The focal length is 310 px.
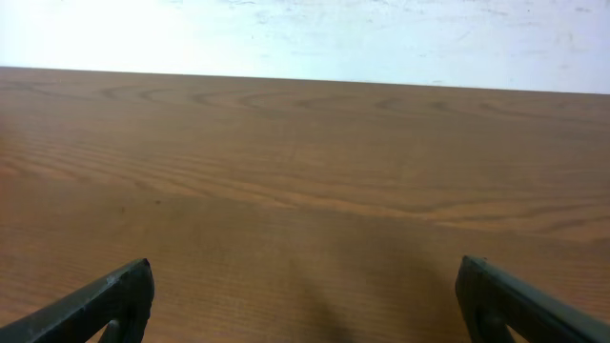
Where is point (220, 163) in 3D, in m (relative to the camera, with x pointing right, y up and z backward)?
(-0.107, 0.009, -0.407)

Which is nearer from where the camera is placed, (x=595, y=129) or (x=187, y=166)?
(x=187, y=166)

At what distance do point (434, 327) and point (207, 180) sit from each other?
0.284m

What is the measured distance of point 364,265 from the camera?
0.915 feet

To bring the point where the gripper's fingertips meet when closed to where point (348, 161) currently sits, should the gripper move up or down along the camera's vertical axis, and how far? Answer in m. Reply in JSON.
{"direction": "up", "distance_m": 0.046}

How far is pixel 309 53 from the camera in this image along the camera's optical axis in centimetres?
58.9

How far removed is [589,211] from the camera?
0.318 m

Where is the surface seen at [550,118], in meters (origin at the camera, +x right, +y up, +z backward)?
(0.379, 0.078, -0.467)

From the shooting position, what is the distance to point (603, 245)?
286 millimetres

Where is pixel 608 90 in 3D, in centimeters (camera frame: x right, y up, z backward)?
(51.9, 13.5, -52.1)

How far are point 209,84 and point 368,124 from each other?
13.26 inches

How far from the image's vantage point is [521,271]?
0.878 feet

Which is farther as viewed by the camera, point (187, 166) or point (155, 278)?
point (187, 166)

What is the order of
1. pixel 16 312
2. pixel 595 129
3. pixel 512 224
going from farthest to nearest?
1. pixel 595 129
2. pixel 512 224
3. pixel 16 312

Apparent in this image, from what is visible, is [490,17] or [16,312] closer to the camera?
[16,312]

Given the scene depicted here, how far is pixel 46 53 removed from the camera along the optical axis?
0.714 m

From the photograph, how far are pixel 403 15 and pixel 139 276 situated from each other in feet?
1.837

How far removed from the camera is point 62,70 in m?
0.720

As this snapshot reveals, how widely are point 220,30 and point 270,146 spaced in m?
0.307

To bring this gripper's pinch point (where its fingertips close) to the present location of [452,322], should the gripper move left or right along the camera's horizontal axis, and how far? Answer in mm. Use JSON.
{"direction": "right", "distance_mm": 116}

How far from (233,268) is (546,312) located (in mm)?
252

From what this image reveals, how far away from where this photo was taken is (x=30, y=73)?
70.5 cm

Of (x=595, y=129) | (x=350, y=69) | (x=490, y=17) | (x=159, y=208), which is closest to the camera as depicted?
(x=159, y=208)

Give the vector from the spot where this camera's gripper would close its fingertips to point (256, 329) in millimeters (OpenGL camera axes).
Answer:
(-35, -88, -143)

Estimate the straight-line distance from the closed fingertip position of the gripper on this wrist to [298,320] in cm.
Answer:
16.9

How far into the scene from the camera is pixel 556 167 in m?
0.377

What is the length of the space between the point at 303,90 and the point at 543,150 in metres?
0.381
